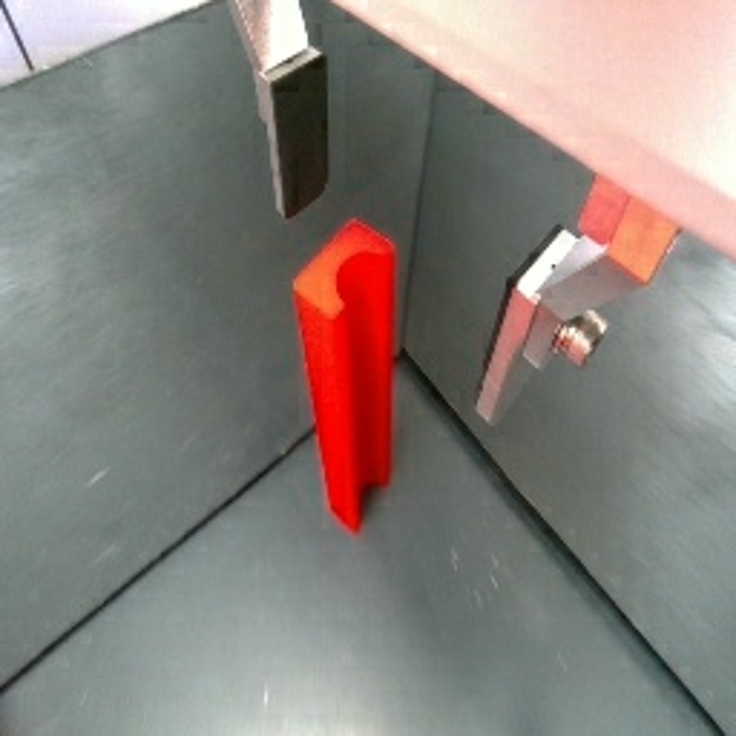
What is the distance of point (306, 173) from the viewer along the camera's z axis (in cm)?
13.2

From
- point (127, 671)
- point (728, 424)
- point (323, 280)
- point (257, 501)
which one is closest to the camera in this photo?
point (323, 280)

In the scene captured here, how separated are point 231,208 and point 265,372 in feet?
0.27

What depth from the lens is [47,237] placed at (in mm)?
240

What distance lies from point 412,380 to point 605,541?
14.7cm

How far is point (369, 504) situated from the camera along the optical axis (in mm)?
294

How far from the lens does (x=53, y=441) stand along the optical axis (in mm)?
247

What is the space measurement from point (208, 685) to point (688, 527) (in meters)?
0.26

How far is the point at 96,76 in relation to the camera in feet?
0.81

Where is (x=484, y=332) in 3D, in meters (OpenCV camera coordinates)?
(0.084, -0.020, 0.304)

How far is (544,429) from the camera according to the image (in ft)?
0.91

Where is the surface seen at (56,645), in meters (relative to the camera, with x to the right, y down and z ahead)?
(-0.176, 0.119, 0.258)

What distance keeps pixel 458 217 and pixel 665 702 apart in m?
0.25

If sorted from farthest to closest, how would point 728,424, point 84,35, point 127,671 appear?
point 84,35 > point 127,671 > point 728,424

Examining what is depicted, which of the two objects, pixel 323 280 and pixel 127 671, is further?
pixel 127 671

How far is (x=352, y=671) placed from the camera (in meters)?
0.25

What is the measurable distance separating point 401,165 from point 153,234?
0.572 ft

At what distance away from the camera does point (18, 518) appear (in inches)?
9.51

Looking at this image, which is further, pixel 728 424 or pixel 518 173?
pixel 518 173

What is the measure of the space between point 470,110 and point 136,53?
0.22m

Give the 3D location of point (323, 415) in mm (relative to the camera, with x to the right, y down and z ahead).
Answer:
(-17, 16, 217)

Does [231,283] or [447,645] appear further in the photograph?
[231,283]

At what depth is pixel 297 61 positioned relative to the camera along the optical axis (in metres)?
0.12
